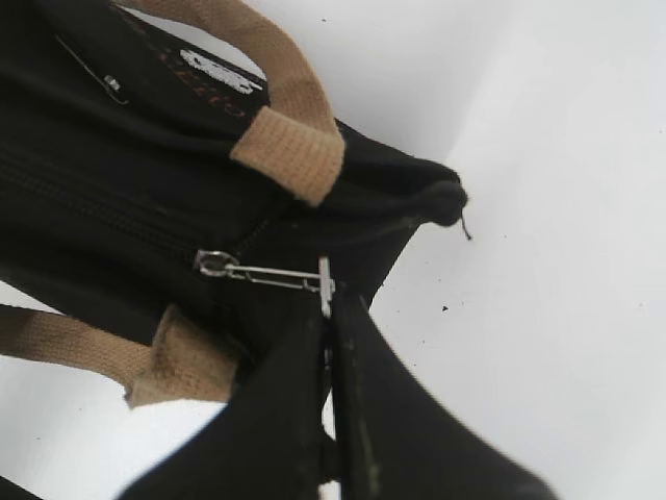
- the spot at pixel <109, 451> observed depth: 33.6 cm
- the spot at pixel <493, 304> camera distance: 32.1 cm
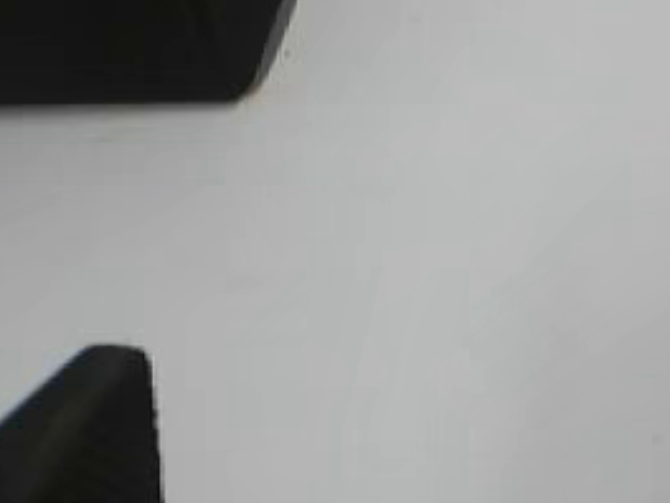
- the spot at pixel <620, 80> observed depth: 41.5 cm
- the spot at pixel <216, 158> camera distance: 43.1 cm
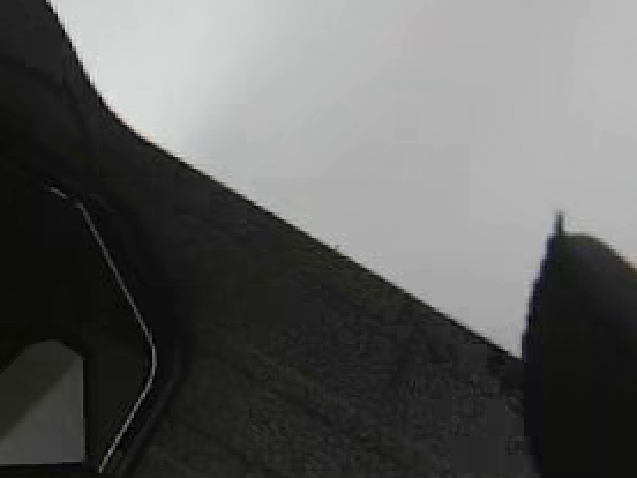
- the spot at pixel <377, 363> observed depth: 101.1 cm
- the spot at pixel <619, 402> camera distance: 10.1 cm
